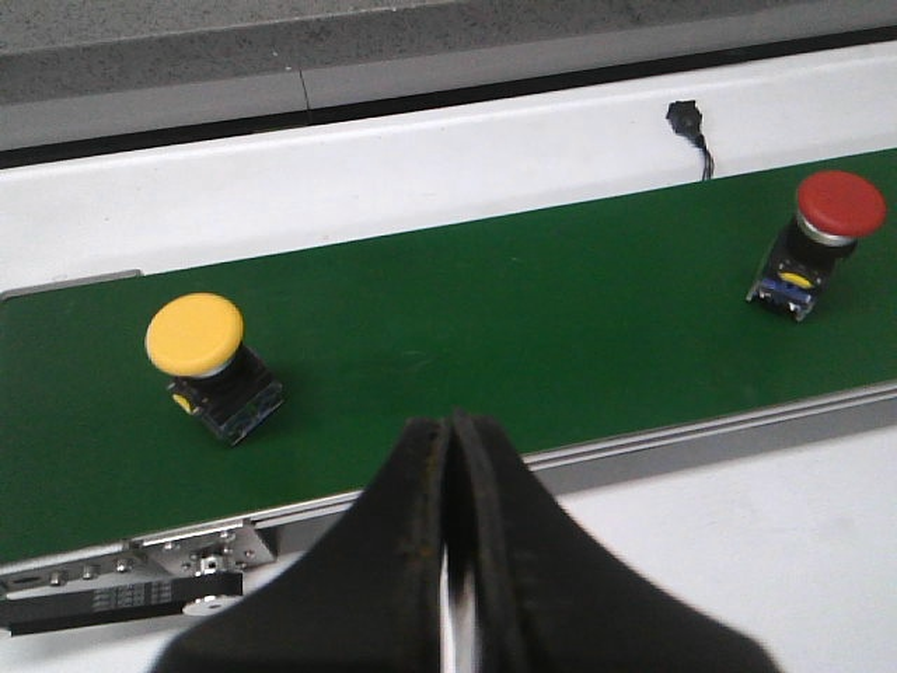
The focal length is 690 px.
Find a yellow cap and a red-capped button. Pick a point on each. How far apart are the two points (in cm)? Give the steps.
Yellow cap: at (194, 332), depth ≈ 28.9 cm
Red-capped button: at (838, 202), depth ≈ 32.3 cm
Offset across the image ≈ 29.4 cm
Depth offset = 32.3 − 28.9 = 3.4 cm
Total distance = √(offset across the image² + depth offset²) = √(29.4² + 3.4²) = 29.6 cm
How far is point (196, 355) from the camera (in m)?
0.284
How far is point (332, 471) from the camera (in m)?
0.320
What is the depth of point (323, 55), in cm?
48.9
